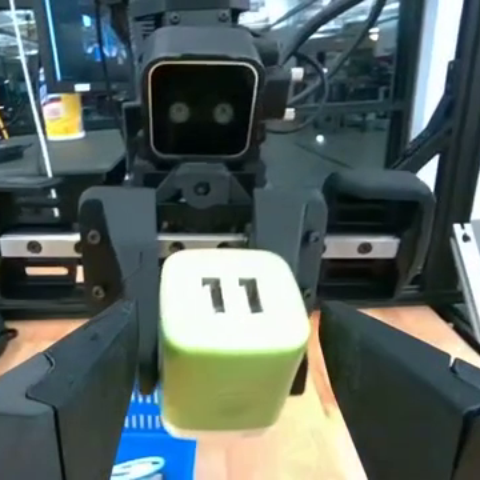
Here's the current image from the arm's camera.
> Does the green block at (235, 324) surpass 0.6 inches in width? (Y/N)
Y
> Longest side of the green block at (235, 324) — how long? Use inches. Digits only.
2
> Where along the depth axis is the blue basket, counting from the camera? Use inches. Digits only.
14
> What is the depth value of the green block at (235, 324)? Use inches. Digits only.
4
